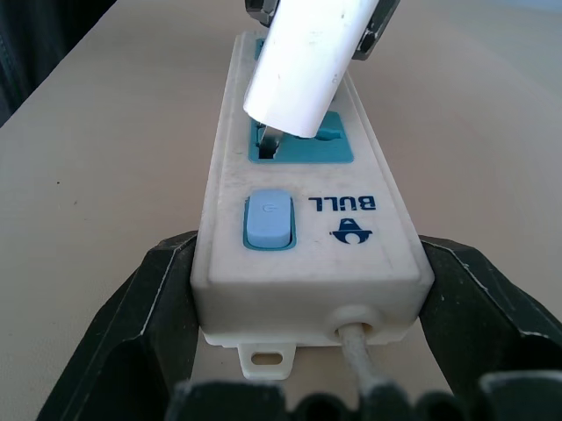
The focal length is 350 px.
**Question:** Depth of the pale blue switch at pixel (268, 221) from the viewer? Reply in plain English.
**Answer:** Estimated at 3.2 in.

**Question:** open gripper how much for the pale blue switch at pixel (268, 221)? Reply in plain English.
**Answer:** Probably around 0.4 in.

